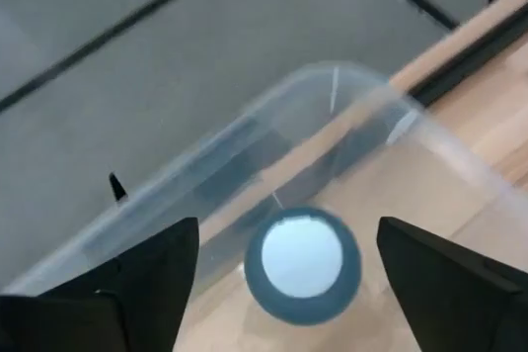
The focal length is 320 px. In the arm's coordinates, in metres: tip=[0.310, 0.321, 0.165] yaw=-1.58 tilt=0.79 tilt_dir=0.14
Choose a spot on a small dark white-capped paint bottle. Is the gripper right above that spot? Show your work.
Small dark white-capped paint bottle: pixel (302, 257)
Where the gripper would land: (294, 233)
Offset right in the picture ≈ 0.002 m
Offset up in the picture ≈ -0.008 m
Picture right, in the arm's axes = (cos(yaw), sin(yaw)) = (cos(-1.58), sin(-1.58)) = (-0.009, -1.000)
Picture up, in the arm's axes = (-sin(yaw), cos(yaw)) = (1.000, -0.009)
Move = offset right · picture right + offset up · picture up = 0.002 · (-0.009, -1.000) + (-0.008) · (1.000, -0.009) = (-0.008, -0.002) m
Goal = tip + move = (0.310, 0.321) + (-0.008, -0.002) = (0.302, 0.319) m
Distance to move = √((-0.008)² + (-0.002)²) = 0.008 m
Lined up (within 0.02 m)? 0.008 < 0.02, so yes
